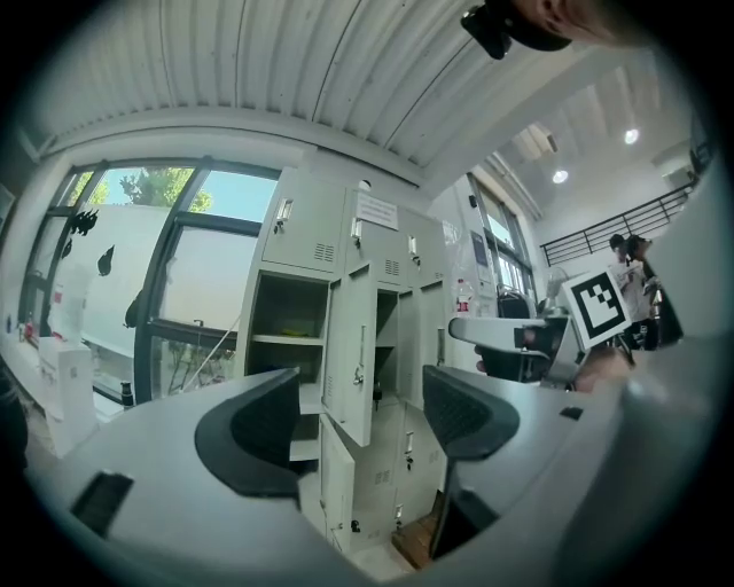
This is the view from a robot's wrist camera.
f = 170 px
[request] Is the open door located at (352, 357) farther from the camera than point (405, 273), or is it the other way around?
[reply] I'd go with point (405, 273).
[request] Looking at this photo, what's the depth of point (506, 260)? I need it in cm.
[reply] Its depth is about 314.4 cm.
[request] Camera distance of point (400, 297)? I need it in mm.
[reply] 707 mm or so.
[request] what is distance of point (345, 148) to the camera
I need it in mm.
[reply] Roughly 1297 mm from the viewpoint.
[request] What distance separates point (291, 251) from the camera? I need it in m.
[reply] I'd say 0.568 m.
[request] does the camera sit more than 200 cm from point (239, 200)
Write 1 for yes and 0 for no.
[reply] 0
